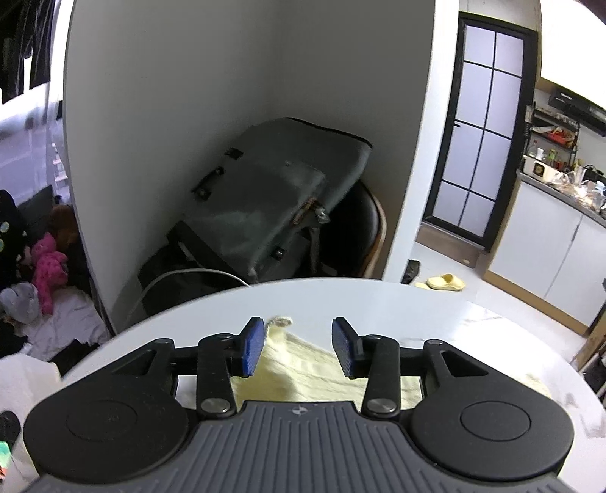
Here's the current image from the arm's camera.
Camera distance of the point at (493,322)? Round it. Say it as you would aloud.
Answer: twenty-seven centimetres
What distance separates the point at (125,61) from the point at (116,247)? Round it. Say it as you would aloud.
Answer: forty-six centimetres
I want to know how far the point at (421,239) is from the camera. Round it. Say it as you would aloud.
Answer: two hundred nine centimetres
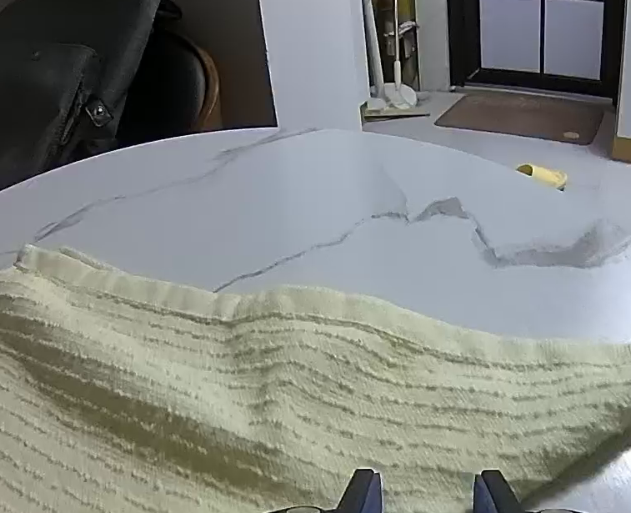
Camera distance of the point at (603,442)? Round it. Say it as you would aloud.
Answer: seventeen centimetres
What distance separates the point at (512,214) from the point at (252,444)? Round it. Say it as you would aloud.
Answer: eighteen centimetres
I want to know how far the point at (252,444) is from the camera. Round it. Say it as you would aloud.
Answer: eighteen centimetres
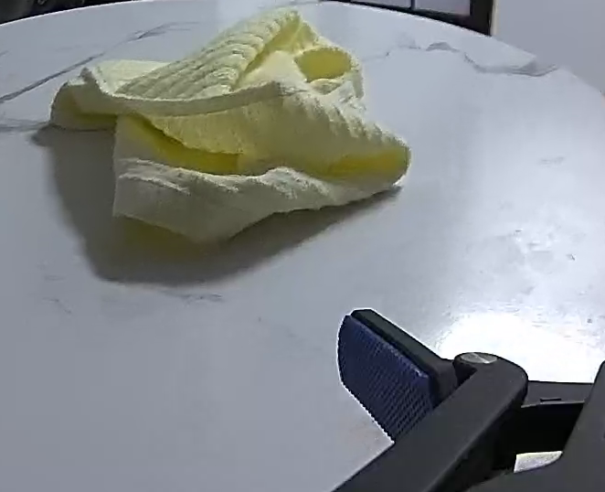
Camera distance of the point at (100,180)? Round it. Say it as you would aloud.
Answer: thirty-two centimetres
What distance separates the point at (69,372) from the point at (100,180)? Round it. Say it as you would aloud.
Answer: thirteen centimetres
I want to know how far the point at (258,63) is from the camera. Round it. Say it as you would aloud.
Answer: thirty-five centimetres
